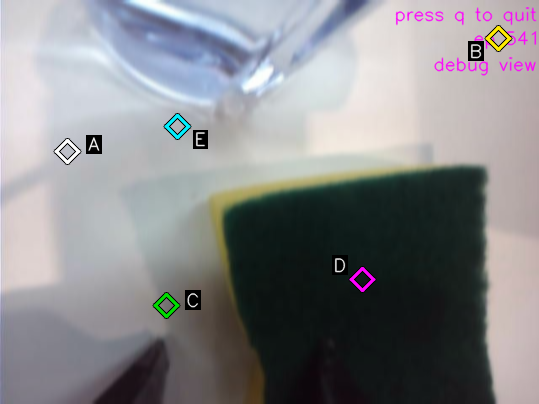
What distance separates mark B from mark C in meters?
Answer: 0.129
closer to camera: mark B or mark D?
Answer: mark D
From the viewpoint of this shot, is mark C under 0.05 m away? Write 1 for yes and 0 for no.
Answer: 0
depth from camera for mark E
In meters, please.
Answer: 0.095
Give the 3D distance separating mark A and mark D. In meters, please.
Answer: 0.076
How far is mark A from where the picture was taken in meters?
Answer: 0.088
